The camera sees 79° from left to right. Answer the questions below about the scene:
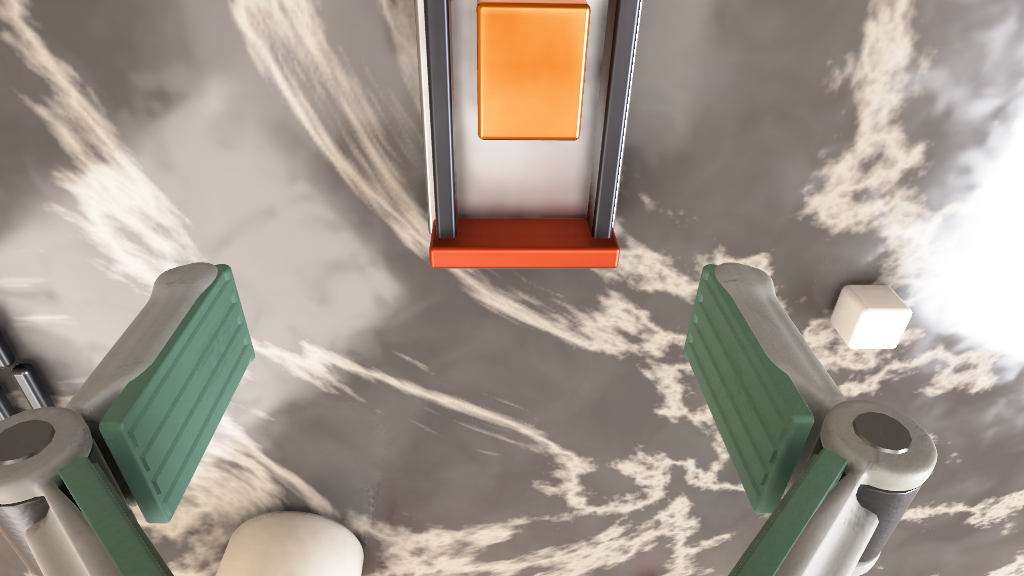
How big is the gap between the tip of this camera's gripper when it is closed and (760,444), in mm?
63

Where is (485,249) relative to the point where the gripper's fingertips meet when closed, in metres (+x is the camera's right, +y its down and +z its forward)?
(-0.001, -0.019, 0.107)

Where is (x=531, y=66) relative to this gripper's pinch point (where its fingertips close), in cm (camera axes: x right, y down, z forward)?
(1.5, -7.7, 6.9)

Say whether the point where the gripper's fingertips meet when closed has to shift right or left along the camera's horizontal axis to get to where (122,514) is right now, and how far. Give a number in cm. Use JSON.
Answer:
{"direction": "left", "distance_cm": 4.0}

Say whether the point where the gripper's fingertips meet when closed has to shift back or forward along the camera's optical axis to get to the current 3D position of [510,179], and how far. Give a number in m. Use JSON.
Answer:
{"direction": "forward", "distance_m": 0.118}

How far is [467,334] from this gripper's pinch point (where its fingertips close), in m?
0.182

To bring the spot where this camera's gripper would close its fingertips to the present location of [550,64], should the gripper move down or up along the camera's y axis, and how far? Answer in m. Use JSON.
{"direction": "up", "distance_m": 0.078}

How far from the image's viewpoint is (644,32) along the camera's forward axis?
23.7 cm

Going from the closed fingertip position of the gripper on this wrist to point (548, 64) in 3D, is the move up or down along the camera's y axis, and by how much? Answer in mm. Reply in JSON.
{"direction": "up", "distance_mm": 78}

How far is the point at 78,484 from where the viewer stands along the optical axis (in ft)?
0.270

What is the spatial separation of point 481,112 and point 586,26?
4.4cm

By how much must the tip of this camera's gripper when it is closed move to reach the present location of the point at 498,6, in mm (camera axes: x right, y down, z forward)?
(5, -92, 59)

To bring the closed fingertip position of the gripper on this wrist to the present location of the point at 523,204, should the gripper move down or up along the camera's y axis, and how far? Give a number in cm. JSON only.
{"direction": "up", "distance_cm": 3.9}

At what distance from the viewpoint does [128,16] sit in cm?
22.8

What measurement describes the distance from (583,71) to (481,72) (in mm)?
34

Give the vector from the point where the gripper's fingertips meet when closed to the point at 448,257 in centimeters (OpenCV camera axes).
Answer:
(-1.6, -1.6, 10.7)

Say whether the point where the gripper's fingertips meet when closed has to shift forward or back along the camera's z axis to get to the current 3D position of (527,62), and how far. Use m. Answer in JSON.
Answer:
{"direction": "forward", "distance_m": 0.068}

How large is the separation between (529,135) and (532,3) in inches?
1.67

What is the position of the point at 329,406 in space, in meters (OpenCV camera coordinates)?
(-0.100, 0.065, 0.342)

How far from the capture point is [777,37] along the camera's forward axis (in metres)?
0.239
